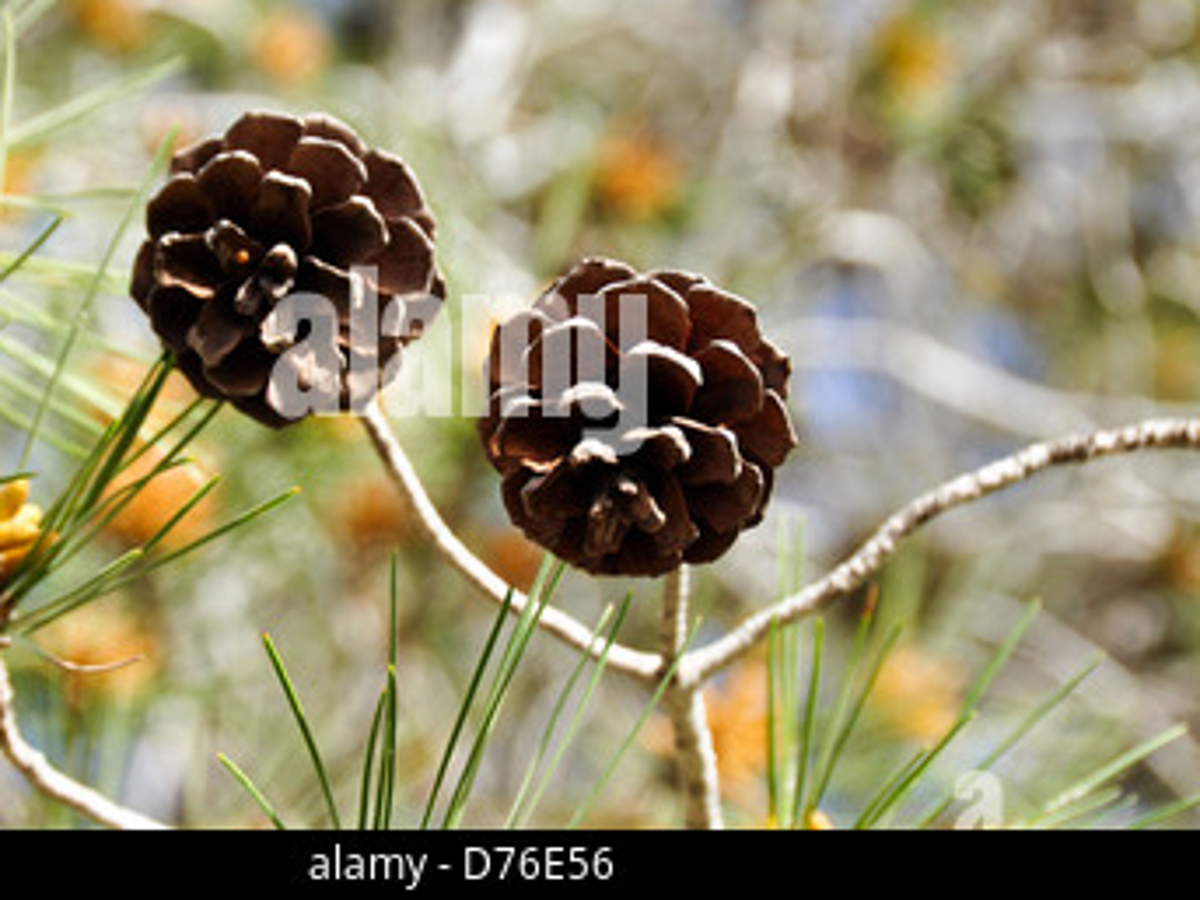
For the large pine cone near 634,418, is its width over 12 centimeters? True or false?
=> False
